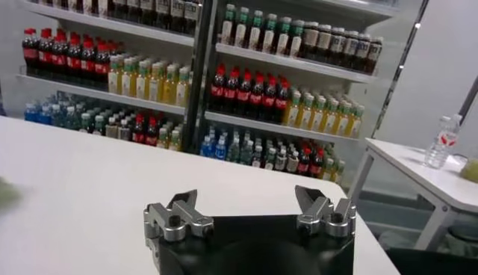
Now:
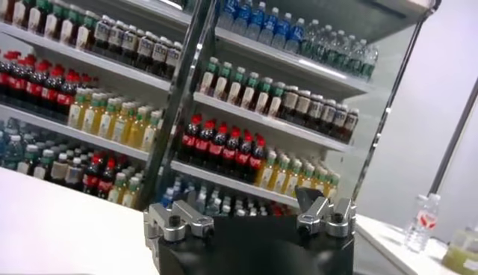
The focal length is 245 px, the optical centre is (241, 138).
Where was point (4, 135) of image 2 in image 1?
[61, 108]
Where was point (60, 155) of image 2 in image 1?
[110, 119]
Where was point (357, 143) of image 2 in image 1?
[381, 73]
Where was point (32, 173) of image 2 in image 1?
hidden
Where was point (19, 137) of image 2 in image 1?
[72, 108]
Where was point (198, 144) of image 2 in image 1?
[226, 93]
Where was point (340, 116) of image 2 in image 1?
[363, 47]
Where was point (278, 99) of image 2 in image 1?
[299, 38]
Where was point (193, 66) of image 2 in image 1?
[212, 18]
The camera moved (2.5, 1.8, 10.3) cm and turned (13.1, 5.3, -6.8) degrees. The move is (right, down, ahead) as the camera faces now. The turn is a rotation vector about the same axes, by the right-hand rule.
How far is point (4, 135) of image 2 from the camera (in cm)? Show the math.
Match in image 1: (61, 108)
Lens distortion: small
With the camera's turn undone = (61, 108) rotated by (-13.1, -5.3, 6.8) degrees = (28, 140)
Parallax in x = 28 - 4 = 24 px
Pixels from centre = 28 - 241 = -213 px
Depth = (focal length * move right - pixels from centre * move ahead) / parallax = (245 * 2.5 - (-213) * 10.3) / 24 = (612.5 - (-2193.9)) / 24 = 2806.4 / 24 = 116.9 cm
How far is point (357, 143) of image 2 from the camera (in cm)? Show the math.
Match in image 1: (381, 73)
Lens distortion: small
With the camera's turn undone = (381, 73) rotated by (-13.1, -5.3, 6.8) degrees = (352, 146)
Parallax in x = 352 - 357 = -5 px, too small to triangulate
Depth ≈ 128.7 cm
